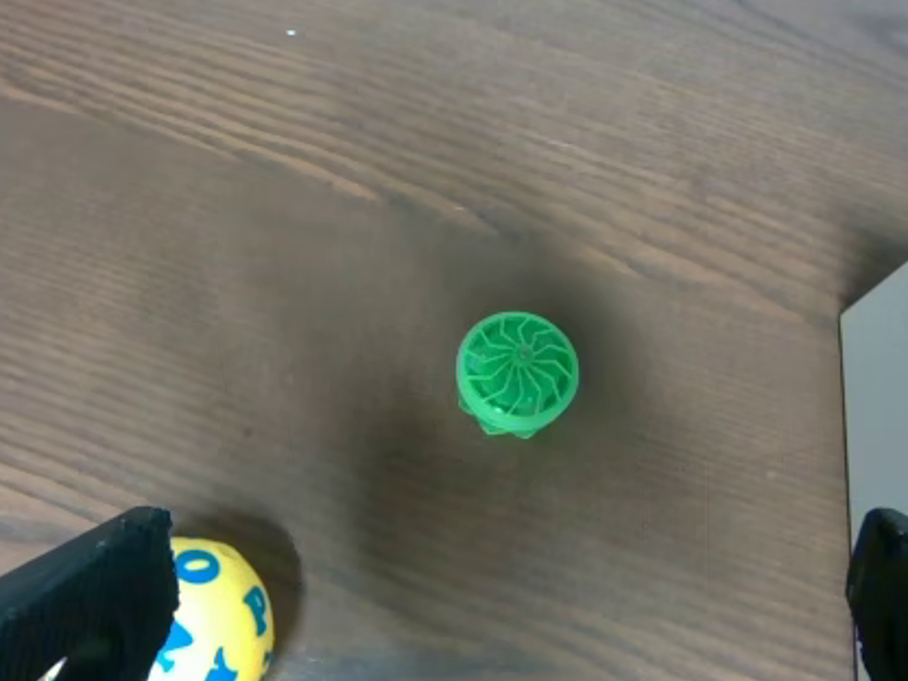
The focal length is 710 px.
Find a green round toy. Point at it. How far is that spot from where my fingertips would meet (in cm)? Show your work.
Where the fingertips would meet: at (497, 549), depth ≈ 9.5 cm
Green round toy: at (516, 376), depth ≈ 29.4 cm
Forward = object depth - fingertip depth = 29.4 - 9.5 = 19.9 cm
Right of the fingertips ≈ 0.6 cm
Down from the fingertips ≈ -0.1 cm
Total distance = √(forward² + right² + down²) = √(19.9² + 0.6² + (-0.1)²) = 19.9 cm
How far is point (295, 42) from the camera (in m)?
0.397
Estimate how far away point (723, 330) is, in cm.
34.9
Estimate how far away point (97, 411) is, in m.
0.288
